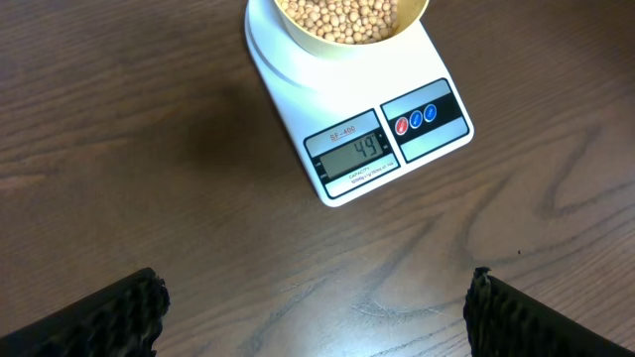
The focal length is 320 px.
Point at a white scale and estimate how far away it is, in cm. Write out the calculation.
Pixel: (373, 113)
Endpoints: (278, 110), (429, 39)
Size in the image = sqrt((429 - 278)**2 + (110 - 39)**2) = 167 px
Physical size ~ 15.0 cm
Depth = focal length * physical size / size in the image = 320 * 15.0 / 167 = 28.7 cm
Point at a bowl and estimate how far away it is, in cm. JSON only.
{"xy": [329, 50], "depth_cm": 22.6}
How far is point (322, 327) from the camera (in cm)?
26.1
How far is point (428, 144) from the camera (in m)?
0.278
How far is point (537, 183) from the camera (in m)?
0.298
